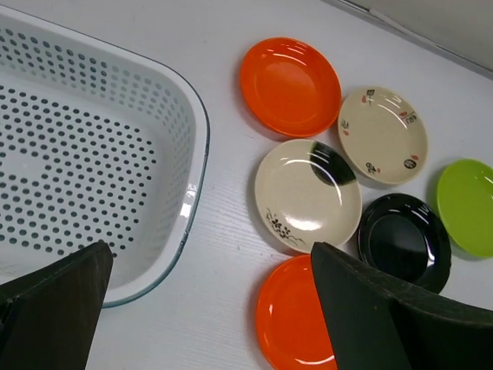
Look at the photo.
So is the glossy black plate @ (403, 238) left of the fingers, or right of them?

right

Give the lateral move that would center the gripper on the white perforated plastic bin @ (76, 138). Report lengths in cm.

left: 16.1

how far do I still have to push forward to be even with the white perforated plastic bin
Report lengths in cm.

22.8

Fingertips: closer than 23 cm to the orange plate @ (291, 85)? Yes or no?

no

